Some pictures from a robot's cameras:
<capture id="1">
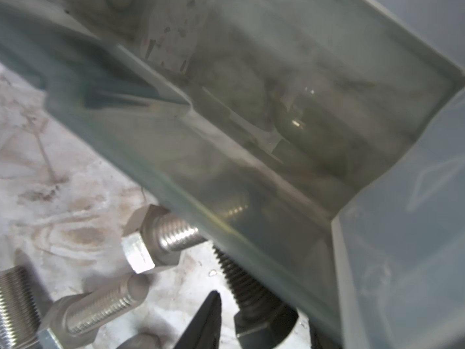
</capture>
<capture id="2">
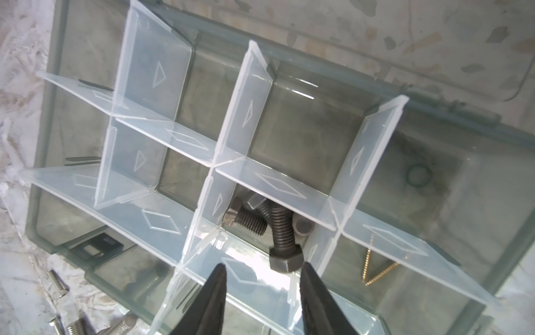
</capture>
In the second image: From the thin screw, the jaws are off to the left as seen in the photo.
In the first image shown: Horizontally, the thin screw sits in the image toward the left.
